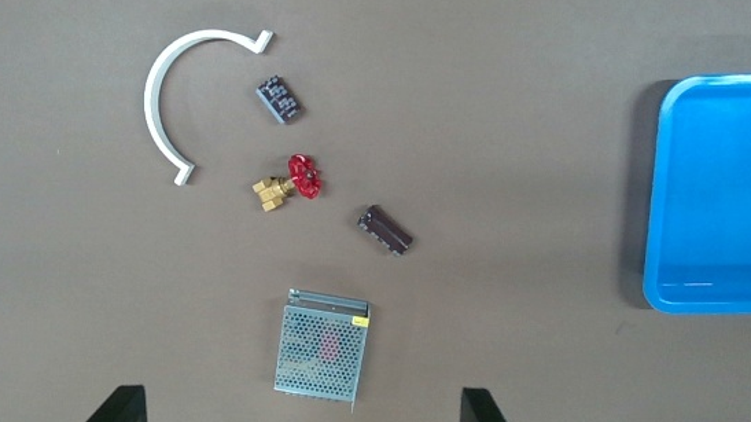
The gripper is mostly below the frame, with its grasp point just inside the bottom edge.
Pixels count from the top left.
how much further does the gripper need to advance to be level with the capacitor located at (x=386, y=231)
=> Close to 445 millimetres.
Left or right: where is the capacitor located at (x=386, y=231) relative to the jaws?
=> Going by the photo, right.
